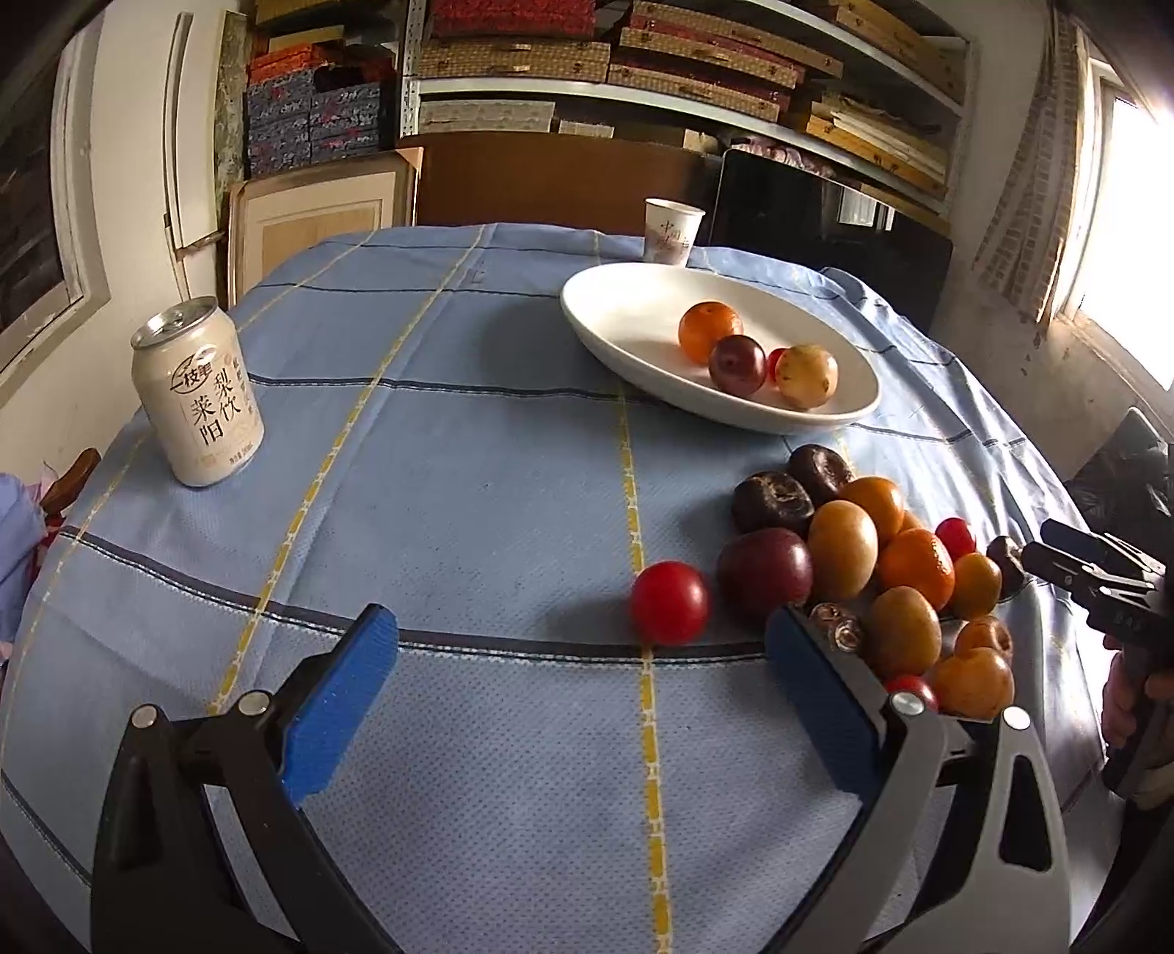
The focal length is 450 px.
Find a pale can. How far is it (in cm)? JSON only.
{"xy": [213, 445], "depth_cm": 17.4}
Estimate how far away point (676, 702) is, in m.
0.147
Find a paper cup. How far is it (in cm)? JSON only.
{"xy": [670, 223], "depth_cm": 45.4}
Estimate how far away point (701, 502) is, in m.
0.222
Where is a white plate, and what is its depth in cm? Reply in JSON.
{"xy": [625, 310], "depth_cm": 35.9}
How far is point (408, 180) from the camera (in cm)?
98.5
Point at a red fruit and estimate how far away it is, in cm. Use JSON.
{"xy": [670, 597], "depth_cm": 15.1}
